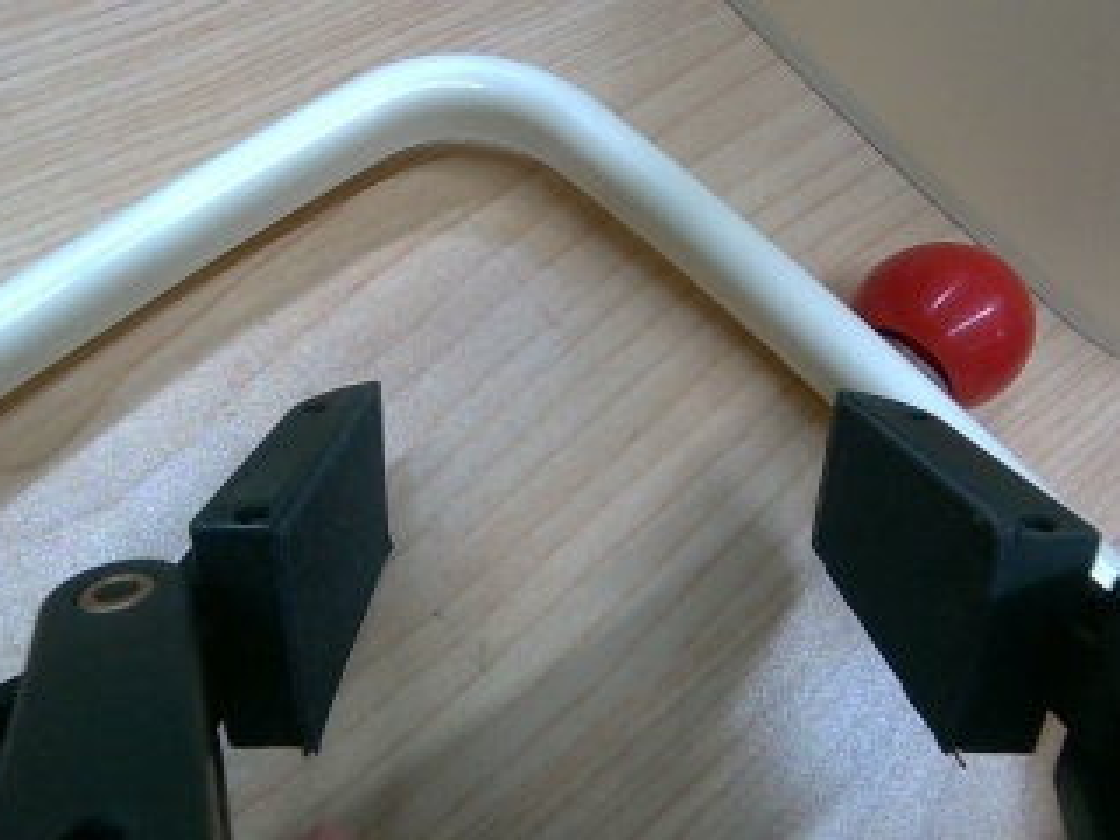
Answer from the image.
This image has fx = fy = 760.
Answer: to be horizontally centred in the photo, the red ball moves left.
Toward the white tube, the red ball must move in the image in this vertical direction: up.
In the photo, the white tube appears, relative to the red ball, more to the left.
